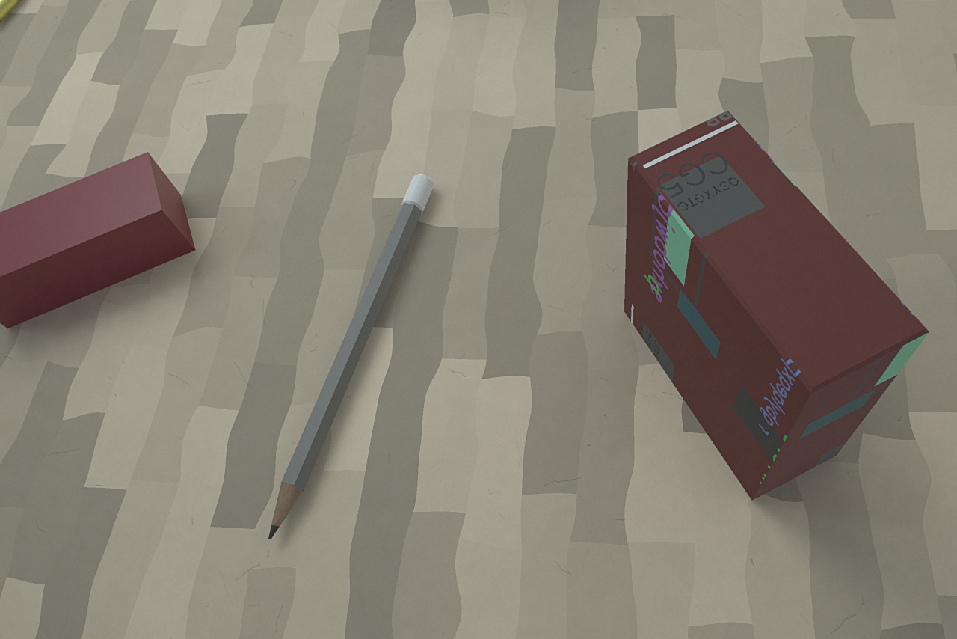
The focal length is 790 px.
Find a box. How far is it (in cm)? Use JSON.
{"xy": [756, 304], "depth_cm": 17.1}
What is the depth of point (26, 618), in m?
0.244
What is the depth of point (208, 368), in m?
0.278
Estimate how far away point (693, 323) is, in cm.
20.6
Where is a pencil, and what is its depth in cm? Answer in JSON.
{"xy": [350, 351], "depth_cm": 26.4}
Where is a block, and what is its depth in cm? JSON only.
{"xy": [88, 237], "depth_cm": 28.1}
